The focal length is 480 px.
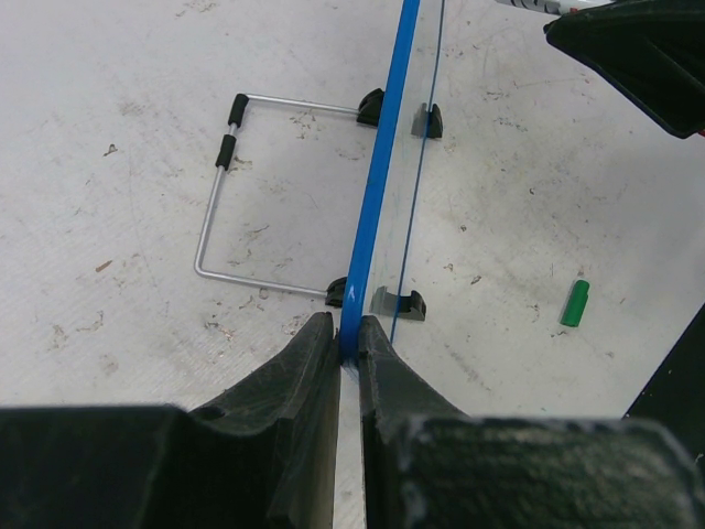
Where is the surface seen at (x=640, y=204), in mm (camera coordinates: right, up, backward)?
(266, 55, -432)

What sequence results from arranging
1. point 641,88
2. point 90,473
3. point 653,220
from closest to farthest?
1. point 90,473
2. point 641,88
3. point 653,220

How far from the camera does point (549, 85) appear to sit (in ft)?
1.502

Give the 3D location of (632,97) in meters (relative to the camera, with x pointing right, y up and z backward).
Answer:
(0.130, 0.077, -0.216)

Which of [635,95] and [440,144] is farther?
[440,144]

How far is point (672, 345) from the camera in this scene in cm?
39.2

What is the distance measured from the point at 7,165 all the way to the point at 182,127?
12.6cm

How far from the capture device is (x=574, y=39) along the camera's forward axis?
20.9 cm

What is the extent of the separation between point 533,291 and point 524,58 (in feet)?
0.780

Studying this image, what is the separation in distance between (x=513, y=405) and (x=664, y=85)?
23.7 cm

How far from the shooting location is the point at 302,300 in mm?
353

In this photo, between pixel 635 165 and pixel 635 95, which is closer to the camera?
pixel 635 95

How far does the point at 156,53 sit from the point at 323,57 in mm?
139

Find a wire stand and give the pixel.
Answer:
[218,187]

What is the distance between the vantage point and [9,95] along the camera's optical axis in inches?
14.40

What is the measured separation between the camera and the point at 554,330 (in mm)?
379

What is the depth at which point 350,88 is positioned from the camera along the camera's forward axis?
0.418m

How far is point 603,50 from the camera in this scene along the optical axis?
20.7cm
